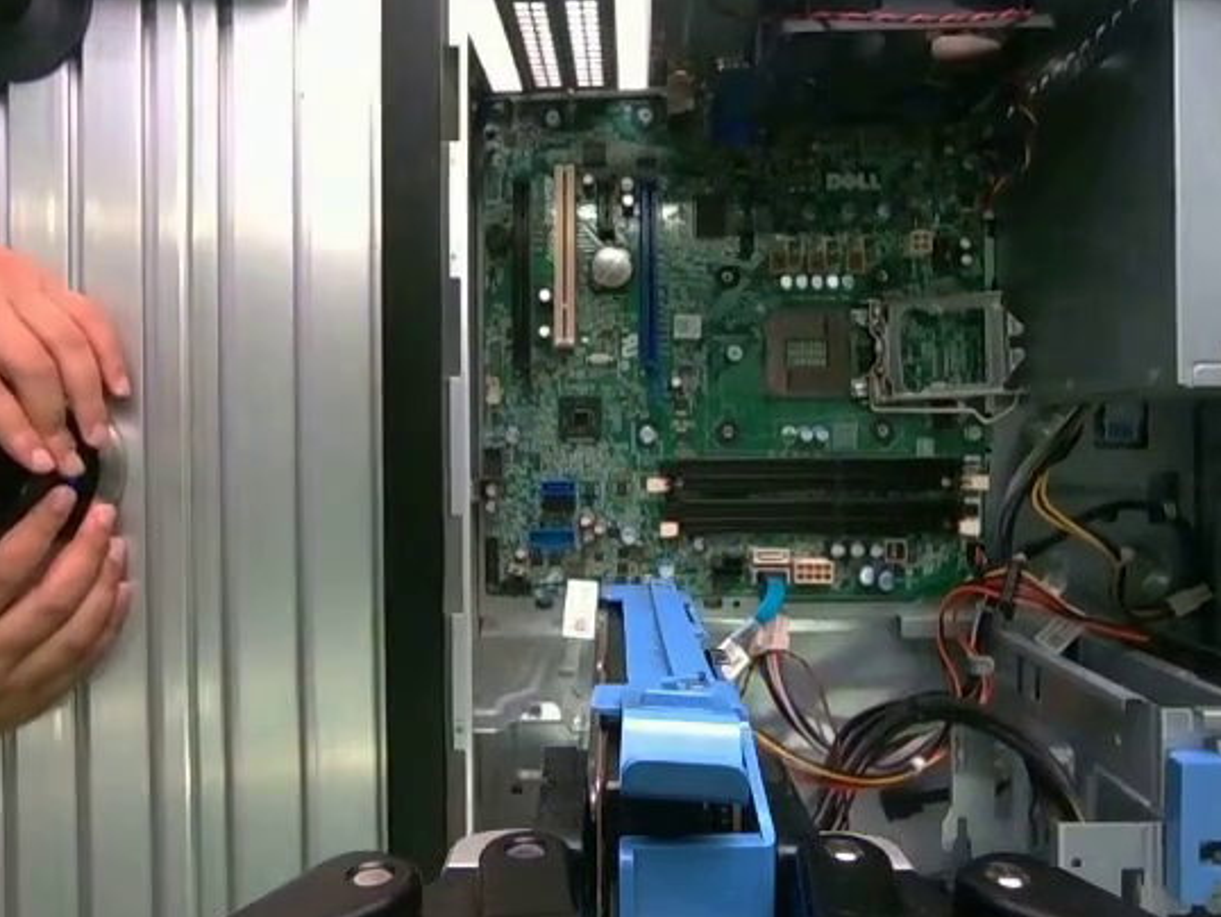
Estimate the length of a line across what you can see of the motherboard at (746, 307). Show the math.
True size ~ 21.5 cm
Edge pixels: (746, 148), (746, 593)
Size in pixels = 593 - 148 = 445 px
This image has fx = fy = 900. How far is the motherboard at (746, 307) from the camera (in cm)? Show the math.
Depth = focal length * true size / size in pixels = 900 * 21.5 / 445 = 43.5 cm
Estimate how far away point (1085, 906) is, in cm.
9.8
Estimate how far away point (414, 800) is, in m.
0.283
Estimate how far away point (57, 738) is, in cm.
46.4
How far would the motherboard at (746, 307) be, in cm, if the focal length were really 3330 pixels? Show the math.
Depth = focal length * true size / size in pixels = 3330 * 21.5 / 445 = 160.9 cm
